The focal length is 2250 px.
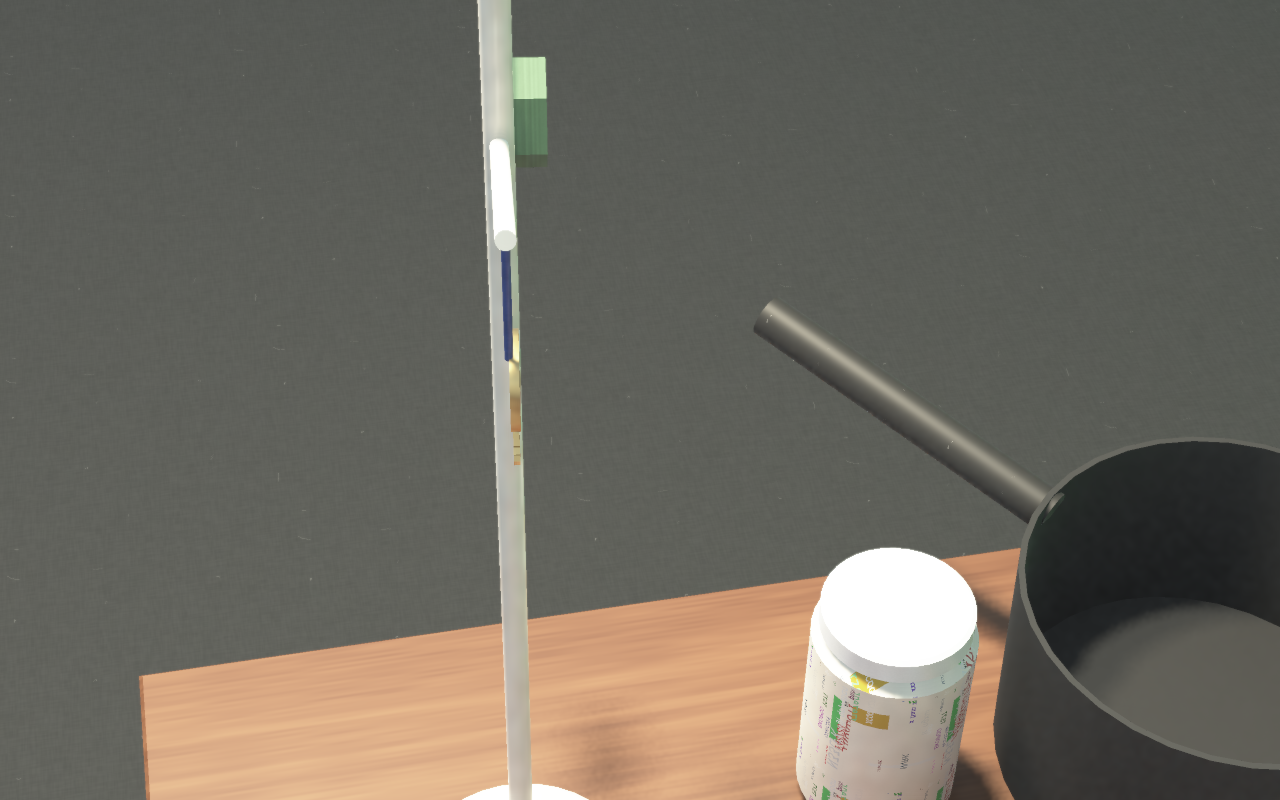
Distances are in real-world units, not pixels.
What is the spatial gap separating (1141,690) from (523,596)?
0.382m

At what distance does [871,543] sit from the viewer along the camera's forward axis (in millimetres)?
2165

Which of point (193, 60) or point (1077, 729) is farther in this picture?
point (193, 60)

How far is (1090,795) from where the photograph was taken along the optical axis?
1.012 m

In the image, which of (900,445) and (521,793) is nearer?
(521,793)

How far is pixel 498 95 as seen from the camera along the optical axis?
0.718 m

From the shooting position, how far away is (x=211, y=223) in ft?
8.187

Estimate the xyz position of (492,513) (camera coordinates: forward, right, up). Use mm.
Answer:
(2185, -143, -110)

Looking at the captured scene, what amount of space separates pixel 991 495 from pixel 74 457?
1.366 metres

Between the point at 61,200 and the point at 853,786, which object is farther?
the point at 61,200

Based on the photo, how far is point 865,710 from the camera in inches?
39.08

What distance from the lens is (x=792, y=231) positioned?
2.503 m

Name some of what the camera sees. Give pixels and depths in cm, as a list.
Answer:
- key (515, 396): 66.7 cm

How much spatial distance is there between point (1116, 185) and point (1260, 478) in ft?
4.978

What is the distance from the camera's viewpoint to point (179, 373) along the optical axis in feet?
7.613

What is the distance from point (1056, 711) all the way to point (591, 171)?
5.376 feet

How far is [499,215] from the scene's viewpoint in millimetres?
641

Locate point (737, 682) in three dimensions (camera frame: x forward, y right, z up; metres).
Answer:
(1.126, 0.049, -0.141)
